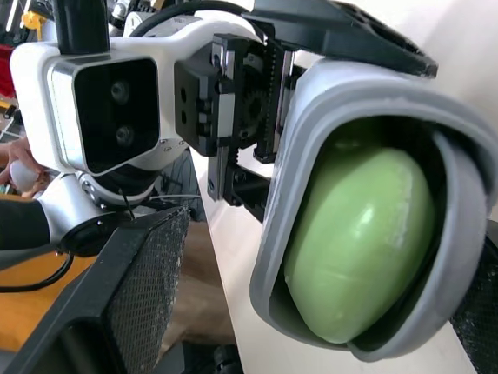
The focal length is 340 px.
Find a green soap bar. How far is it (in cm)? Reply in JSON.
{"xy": [362, 231], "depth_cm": 5.9}
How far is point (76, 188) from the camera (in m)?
0.318
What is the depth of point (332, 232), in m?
0.063
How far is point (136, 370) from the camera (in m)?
0.065
